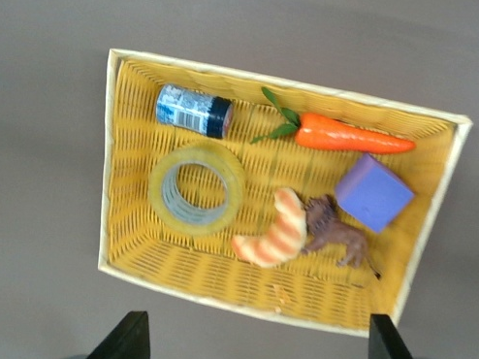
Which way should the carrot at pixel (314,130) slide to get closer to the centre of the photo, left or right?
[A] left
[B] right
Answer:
A
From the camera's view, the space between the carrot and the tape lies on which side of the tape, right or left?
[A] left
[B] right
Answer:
B
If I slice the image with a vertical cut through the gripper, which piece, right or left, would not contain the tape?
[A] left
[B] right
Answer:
B
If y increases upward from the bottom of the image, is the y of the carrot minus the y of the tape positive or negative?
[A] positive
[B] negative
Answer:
A
